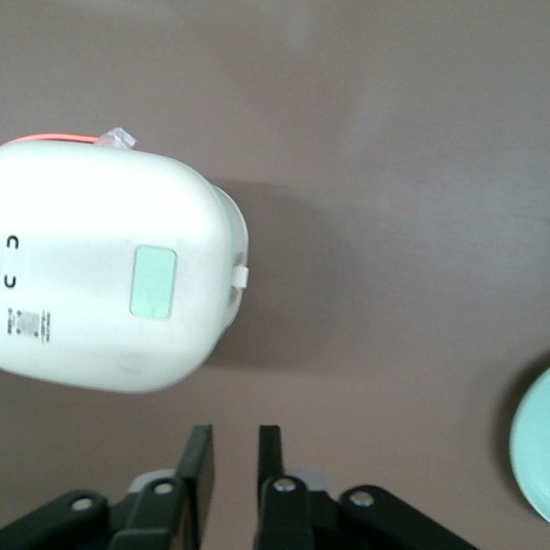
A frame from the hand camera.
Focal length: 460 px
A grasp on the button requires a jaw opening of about 1.0 inches.
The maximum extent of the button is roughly 1.7 inches.
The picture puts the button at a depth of 11.0 inches.
